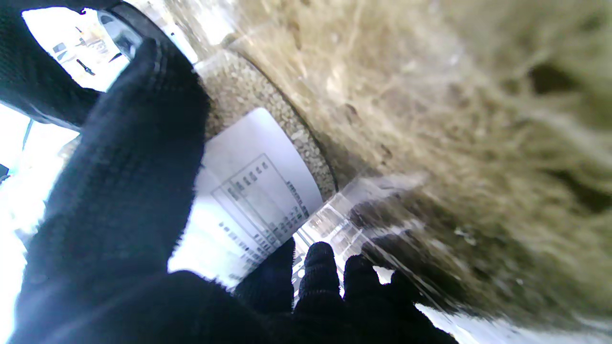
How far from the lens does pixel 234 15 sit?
0.072 metres

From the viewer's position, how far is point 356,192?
0.302 ft

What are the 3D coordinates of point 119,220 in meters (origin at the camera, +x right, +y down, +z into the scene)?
(-0.038, 0.009, 0.052)

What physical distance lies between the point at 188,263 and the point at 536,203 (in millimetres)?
82

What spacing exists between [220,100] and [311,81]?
29mm

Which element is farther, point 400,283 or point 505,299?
point 400,283

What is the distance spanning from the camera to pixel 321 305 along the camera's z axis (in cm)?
8.9

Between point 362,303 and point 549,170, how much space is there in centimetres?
7.4

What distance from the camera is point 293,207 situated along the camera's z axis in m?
0.087

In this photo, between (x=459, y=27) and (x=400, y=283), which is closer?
(x=459, y=27)

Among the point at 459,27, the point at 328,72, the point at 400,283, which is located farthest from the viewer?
the point at 400,283

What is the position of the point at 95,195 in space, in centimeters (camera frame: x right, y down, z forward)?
(-4.2, 0.4, 5.0)

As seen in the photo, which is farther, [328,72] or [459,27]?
[328,72]

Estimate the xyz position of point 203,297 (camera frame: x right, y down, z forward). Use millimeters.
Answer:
(-21, 24, 50)

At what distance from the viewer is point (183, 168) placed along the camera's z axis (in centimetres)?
6.3

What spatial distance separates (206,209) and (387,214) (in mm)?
55

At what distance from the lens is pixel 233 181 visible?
0.075 meters

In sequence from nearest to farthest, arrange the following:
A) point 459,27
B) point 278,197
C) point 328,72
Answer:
point 459,27 → point 328,72 → point 278,197

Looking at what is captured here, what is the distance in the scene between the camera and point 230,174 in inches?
2.93

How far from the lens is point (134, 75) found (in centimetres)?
6.2

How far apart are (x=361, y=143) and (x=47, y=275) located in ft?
0.225

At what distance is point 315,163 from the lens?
84 mm

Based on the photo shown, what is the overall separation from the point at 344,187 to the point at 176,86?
6.2cm
